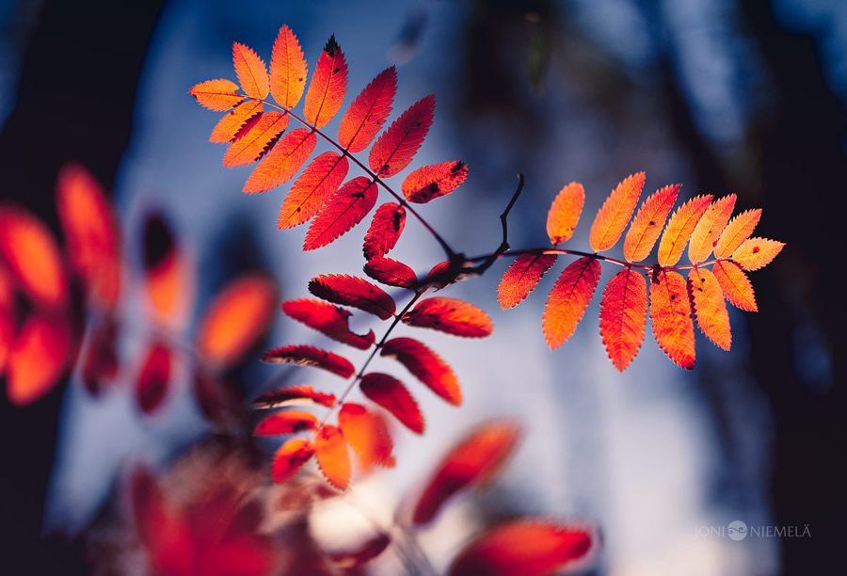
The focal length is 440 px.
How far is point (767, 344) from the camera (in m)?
0.203
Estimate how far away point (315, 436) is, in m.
0.088
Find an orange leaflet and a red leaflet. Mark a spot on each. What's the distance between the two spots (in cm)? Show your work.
Orange leaflet: at (89, 232), depth ≈ 12.6 cm
Red leaflet: at (468, 466), depth ≈ 14.4 cm
Difference across the image ≈ 13.3 cm
Depth difference = 14.4 - 12.6 = 1.8 cm
Distance = √(difference across the image² + depth difference²) = √(13.3² + 1.8²) = 13.4 cm
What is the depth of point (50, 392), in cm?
11.2
